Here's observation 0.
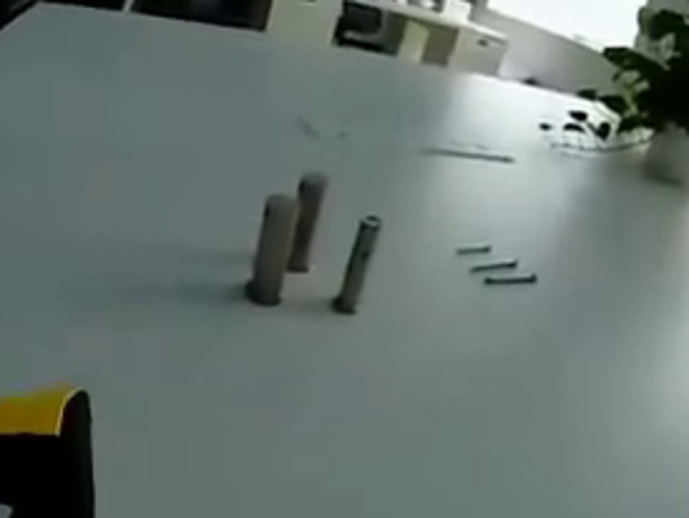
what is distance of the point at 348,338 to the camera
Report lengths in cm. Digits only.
31.4
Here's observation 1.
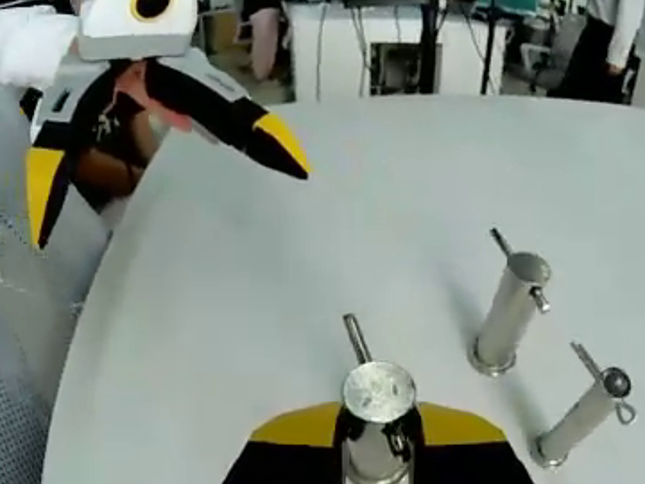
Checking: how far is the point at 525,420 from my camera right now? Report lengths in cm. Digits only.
14.6
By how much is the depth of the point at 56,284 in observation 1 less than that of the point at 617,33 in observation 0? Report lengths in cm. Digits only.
263.7
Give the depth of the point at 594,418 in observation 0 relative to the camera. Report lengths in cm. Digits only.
29.1
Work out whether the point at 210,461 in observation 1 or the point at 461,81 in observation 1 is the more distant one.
point at 461,81 in observation 1
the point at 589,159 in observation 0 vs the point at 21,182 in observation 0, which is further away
point at 589,159 in observation 0
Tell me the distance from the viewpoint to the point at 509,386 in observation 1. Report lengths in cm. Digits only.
16.3
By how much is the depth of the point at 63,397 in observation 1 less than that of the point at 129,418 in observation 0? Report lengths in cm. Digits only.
5.7
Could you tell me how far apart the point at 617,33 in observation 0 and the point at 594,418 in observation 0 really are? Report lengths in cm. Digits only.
338.6
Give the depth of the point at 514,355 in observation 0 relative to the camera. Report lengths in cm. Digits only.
33.2
